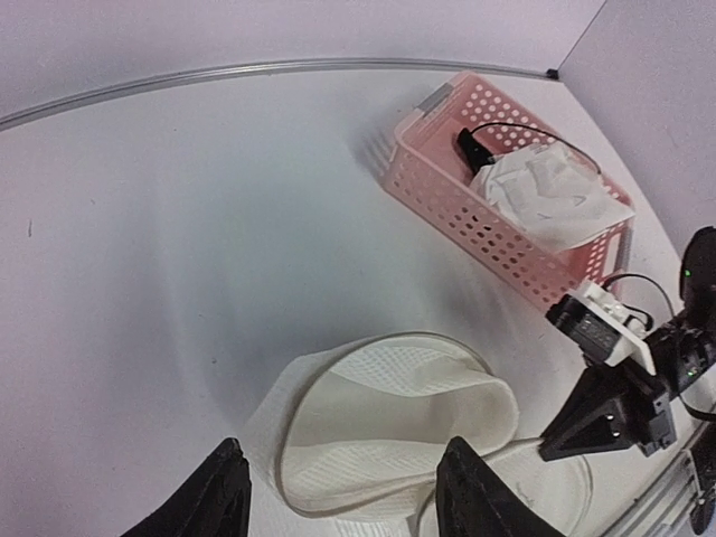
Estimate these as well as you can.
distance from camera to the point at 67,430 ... 24.6 centimetres.
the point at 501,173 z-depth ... 41.8 centimetres.
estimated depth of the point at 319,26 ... 50.0 centimetres.
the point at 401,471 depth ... 21.8 centimetres.
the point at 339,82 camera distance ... 50.4 centimetres.
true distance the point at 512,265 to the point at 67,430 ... 45.8 centimetres.
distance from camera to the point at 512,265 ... 37.7 centimetres.
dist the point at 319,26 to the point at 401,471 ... 57.0 centimetres.
